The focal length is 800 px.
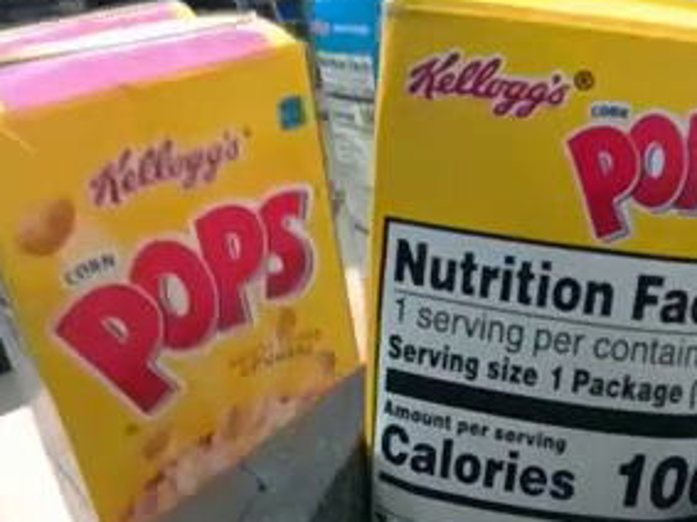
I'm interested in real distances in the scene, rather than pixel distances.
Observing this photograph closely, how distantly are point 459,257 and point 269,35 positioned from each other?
4.72 inches

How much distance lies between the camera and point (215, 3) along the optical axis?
3287 millimetres

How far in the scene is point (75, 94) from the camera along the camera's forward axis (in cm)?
15.4

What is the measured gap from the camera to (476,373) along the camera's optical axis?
71 mm

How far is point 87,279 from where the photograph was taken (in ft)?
0.535

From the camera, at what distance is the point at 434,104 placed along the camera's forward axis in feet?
0.217

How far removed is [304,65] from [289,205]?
3.1 cm

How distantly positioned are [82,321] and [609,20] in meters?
0.130

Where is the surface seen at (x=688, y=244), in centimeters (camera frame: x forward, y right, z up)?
(6.5, 2.9, 0.1)

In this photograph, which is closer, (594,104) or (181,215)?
(594,104)

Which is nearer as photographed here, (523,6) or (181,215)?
(523,6)

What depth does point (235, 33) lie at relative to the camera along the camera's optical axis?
0.174 meters

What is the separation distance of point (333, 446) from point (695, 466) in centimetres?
3.4

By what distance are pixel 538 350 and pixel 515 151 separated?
0.058ft

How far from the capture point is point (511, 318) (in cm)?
6.9

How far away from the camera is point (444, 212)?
0.068 m

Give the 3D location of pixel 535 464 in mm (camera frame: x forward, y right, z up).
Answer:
(72, 17, -19)

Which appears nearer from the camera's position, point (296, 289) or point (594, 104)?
point (594, 104)

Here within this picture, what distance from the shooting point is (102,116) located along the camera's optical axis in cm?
15.7

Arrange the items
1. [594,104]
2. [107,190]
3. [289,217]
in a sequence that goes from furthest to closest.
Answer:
[289,217] > [107,190] > [594,104]

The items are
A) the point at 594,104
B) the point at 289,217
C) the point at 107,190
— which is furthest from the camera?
the point at 289,217

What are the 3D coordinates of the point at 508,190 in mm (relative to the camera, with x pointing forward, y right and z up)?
(66, 14, 6)

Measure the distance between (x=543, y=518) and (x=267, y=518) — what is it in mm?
26
